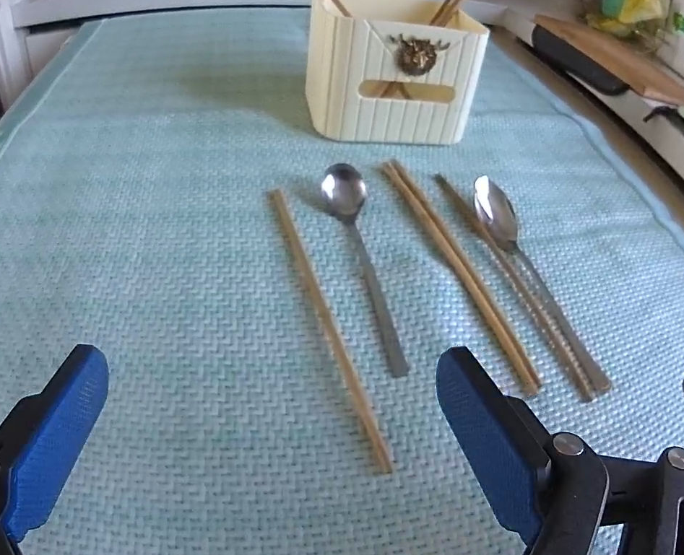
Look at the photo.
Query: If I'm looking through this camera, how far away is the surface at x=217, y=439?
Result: 211mm
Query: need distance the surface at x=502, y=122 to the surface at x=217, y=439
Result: 467mm
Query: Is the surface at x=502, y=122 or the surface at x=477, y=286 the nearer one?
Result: the surface at x=477, y=286
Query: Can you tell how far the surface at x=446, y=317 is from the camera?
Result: 284mm
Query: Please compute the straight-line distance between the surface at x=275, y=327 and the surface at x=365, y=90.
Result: 237mm
